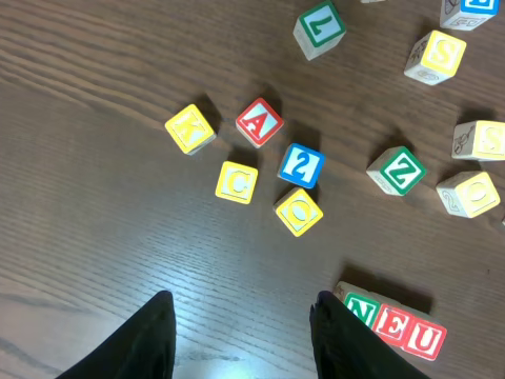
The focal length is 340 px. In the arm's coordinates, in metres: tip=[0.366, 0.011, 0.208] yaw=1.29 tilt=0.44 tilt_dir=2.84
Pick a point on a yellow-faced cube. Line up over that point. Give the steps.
Yellow-faced cube: at (297, 210)
Where the gripper would land: (235, 223)
Gap right in the picture ≈ 0.050 m
Gap up in the picture ≈ 0.014 m
Picture right, in the arm's axes = (cos(yaw), sin(yaw)) = (cos(1.29), sin(1.29)) = (0.277, 0.961)
Picture up, in the arm's axes = (-sin(yaw), cos(yaw)) = (-0.961, 0.277)
Move = gap right · picture right + gap up · picture up = 0.050 · (0.277, 0.961) + 0.014 · (-0.961, 0.277) = (0.000, 0.052) m
Goal = tip + move = (0.366, 0.011) + (0.000, 0.052) = (0.366, 0.063) m
Length of the move = √(0.000² + 0.052²) = 0.052 m
Already lined up (within 0.02 m)? 0.052 ≥ 0.02, so no
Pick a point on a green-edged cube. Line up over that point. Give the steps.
Green-edged cube: at (398, 170)
Where the gripper would land: (235, 223)
Gap right in the picture ≈ 0.132 m
Gap up in the picture ≈ 0.048 m
Picture right, in the arm's axes = (cos(yaw), sin(yaw)) = (cos(1.29), sin(1.29)) = (0.277, 0.961)
Picture up, in the arm's axes = (-sin(yaw), cos(yaw)) = (-0.961, 0.277)
Move = gap right · picture right + gap up · picture up = 0.132 · (0.277, 0.961) + 0.048 · (-0.961, 0.277) = (-0.010, 0.140) m
Goal = tip + move = (0.366, 0.011) + (-0.010, 0.140) = (0.356, 0.151) m
Length of the move = √((-0.010)² + 0.140²) = 0.140 m
Already lined up (within 0.02 m)? 0.140 ≥ 0.02, so no
